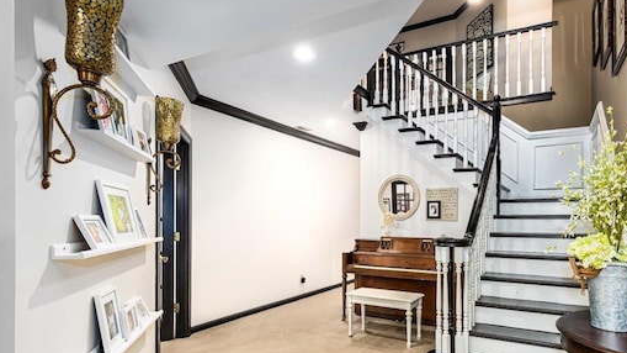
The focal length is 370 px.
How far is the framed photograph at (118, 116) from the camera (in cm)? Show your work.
Edges: (107, 79), (118, 137)
Real size: about 28.5 cm
Apparent size = sqrt((118 - 107)^2 + (137 - 79)^2) = 59 px
Distance = focal length * real size / apparent size = 370 * 28.5 / 59 = 178.7 cm
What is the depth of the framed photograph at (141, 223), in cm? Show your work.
Edges: (137, 209), (144, 237)
Real size: about 16.4 cm
Apparent size = sqrt((144 - 137)^2 + (237 - 209)^2) = 29 px
Distance = focal length * real size / apparent size = 370 * 16.4 / 29 = 209.2 cm
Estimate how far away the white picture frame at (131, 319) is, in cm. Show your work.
Edges: (129, 299), (132, 335)
Real size: about 18.7 cm
Apparent size = sqrt((132 - 129)^2 + (335 - 299)^2) = 36 px
Distance = focal length * real size / apparent size = 370 * 18.7 / 36 = 192.2 cm
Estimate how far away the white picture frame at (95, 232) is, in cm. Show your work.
Edges: (81, 214), (101, 248)
Real size: about 16.5 cm
Apparent size = sqrt((101 - 81)^2 + (248 - 214)^2) = 39 px
Distance = focal length * real size / apparent size = 370 * 16.5 / 39 = 156.5 cm
